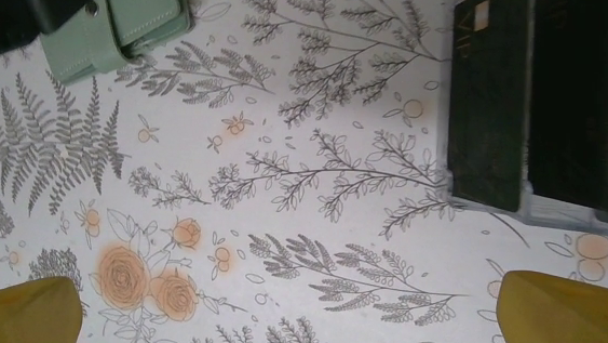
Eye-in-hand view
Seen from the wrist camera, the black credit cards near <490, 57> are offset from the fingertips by 0.079 metres to the right.
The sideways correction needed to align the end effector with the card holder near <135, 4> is 0.085 metres to the left.
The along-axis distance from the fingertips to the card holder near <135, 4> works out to 0.181 metres.
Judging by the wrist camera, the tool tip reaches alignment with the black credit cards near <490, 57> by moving up.
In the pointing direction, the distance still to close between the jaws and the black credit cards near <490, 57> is 0.088 metres.
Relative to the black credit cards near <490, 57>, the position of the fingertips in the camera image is lower.
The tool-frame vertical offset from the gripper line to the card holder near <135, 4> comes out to 0.036 metres up.
